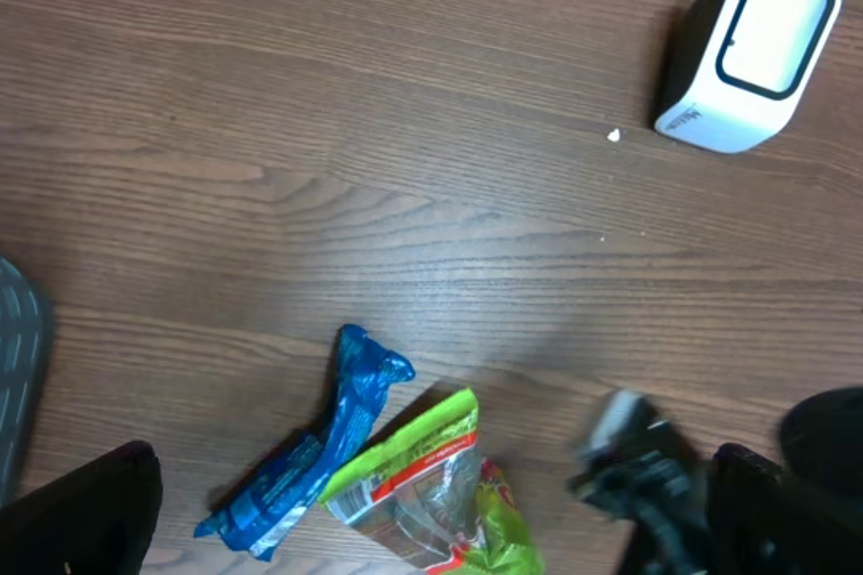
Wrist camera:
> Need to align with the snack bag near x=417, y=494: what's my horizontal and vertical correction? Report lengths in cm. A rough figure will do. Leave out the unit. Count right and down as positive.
-1, 20
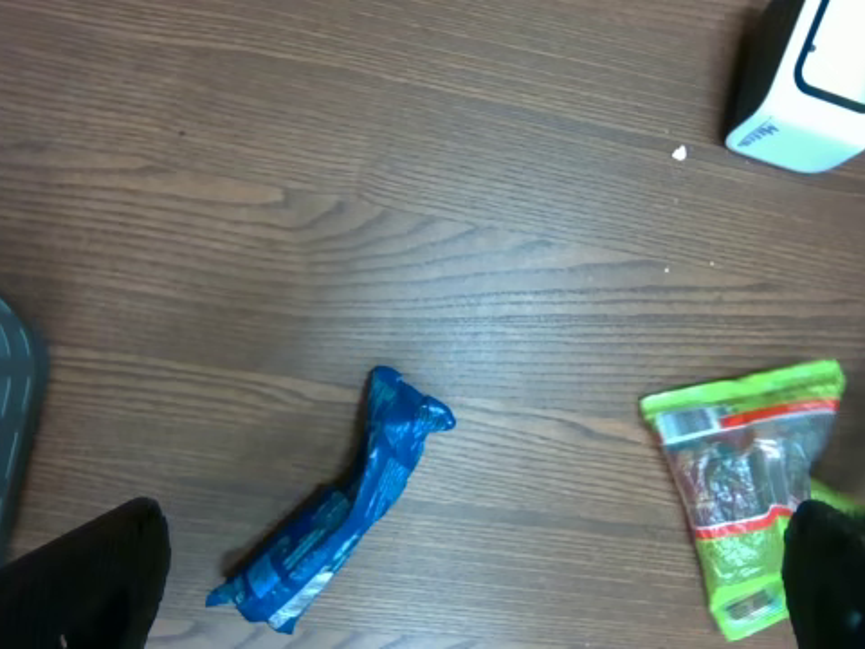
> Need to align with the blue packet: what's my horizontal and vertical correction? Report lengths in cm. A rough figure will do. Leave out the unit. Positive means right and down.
-11, 21
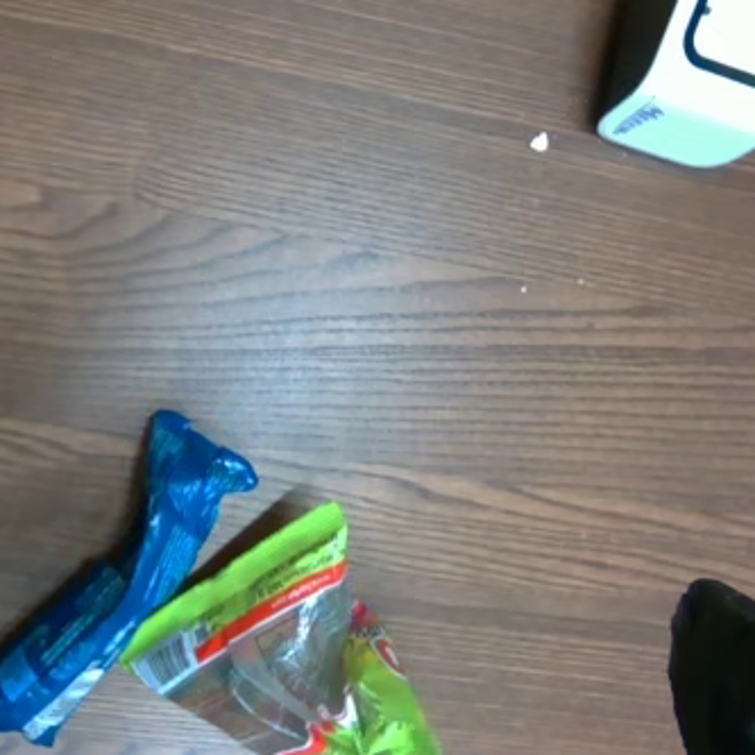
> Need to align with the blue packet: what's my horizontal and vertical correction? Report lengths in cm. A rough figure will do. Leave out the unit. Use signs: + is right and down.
-11, 21
